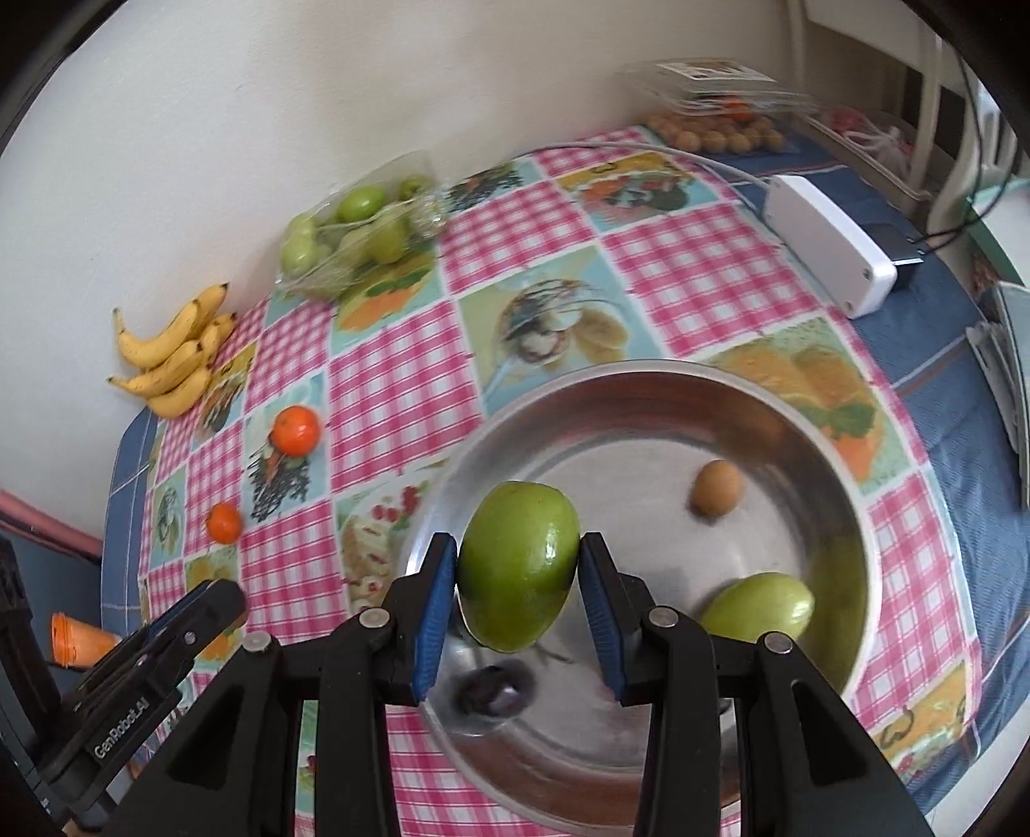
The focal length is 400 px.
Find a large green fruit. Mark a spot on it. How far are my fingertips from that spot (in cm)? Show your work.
Where the fingertips would meet: pixel (516, 551), depth ≈ 12.9 cm
Large green fruit: pixel (518, 579), depth ≈ 10.3 cm
Forward = object depth − fingertip depth = 10.3 − 12.9 = -2.6 cm
Right of the fingertips ≈ 0.0 cm
Down from the fingertips ≈ 0.0 cm
Total distance = √(forward² + right² + down²) = √((-2.6)² + 0.0² + 0.0²) = 2.6 cm
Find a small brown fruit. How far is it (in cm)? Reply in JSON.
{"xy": [716, 486], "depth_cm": 16.8}
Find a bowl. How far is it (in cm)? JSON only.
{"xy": [644, 438], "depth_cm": 20.4}
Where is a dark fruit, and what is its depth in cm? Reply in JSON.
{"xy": [490, 695], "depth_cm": 16.1}
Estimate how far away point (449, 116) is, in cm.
31.4
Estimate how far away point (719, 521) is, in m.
0.18
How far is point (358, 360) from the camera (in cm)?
30.4
